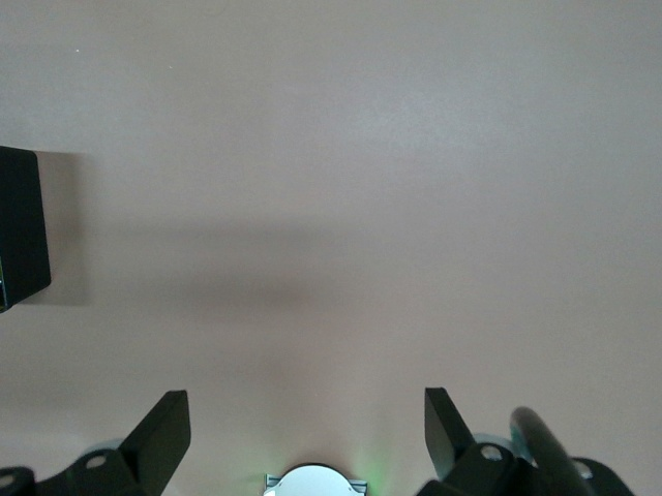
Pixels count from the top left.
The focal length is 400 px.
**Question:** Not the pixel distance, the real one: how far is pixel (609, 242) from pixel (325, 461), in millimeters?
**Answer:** 607 mm.

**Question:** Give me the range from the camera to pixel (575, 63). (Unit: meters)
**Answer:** 0.575 m.

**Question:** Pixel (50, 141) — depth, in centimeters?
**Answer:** 62.1 cm.

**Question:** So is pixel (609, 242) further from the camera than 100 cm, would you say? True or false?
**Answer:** False.

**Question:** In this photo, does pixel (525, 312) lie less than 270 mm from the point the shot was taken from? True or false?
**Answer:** False.

